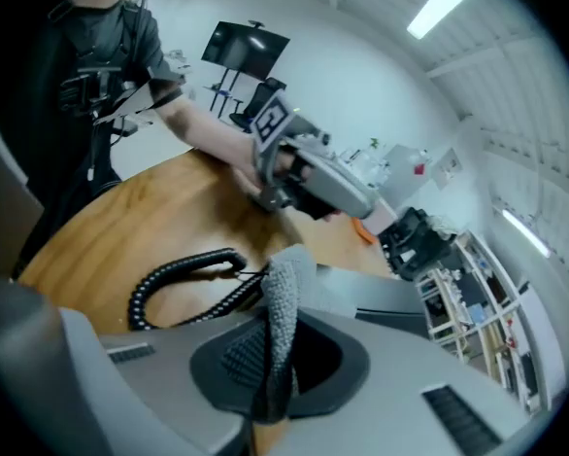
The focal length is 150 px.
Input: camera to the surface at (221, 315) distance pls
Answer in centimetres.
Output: 10.9 cm
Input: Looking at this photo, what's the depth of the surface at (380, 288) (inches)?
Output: 5.8 in
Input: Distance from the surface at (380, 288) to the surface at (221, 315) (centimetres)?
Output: 17.0 cm
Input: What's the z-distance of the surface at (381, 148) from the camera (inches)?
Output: 61.3 in
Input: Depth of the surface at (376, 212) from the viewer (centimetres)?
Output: 40.6 cm
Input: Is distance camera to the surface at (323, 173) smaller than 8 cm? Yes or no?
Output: No
